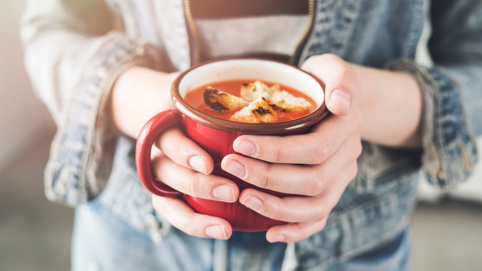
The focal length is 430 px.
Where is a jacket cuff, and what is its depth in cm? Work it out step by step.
Location: (91, 122)
Edges: (62, 203), (122, 34)
Size in pixels = sqrt((122 - 62)^2 + (203 - 34)^2) = 179 px
True size ≈ 13.7 cm
Depth = focal length * true size / size in pixels = 430 * 13.7 / 179 = 32.9 cm
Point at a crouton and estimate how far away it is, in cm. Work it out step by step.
Location: (274, 96)
Edges: (241, 86), (310, 106)
Size in pixels = sqrt((310 - 241)^2 + (106 - 86)^2) = 72 px
True size ≈ 4.4 cm
Depth = focal length * true size / size in pixels = 430 * 4.4 / 72 = 26.3 cm
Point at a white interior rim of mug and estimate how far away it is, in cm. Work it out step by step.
Location: (249, 75)
Edges: (173, 86), (323, 95)
Size in pixels = sqrt((323 - 173)^2 + (95 - 86)^2) = 150 px
True size ≈ 9.6 cm
Depth = focal length * true size / size in pixels = 430 * 9.6 / 150 = 27.5 cm
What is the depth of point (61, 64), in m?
0.360
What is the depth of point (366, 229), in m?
0.381
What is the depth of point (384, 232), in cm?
38.9
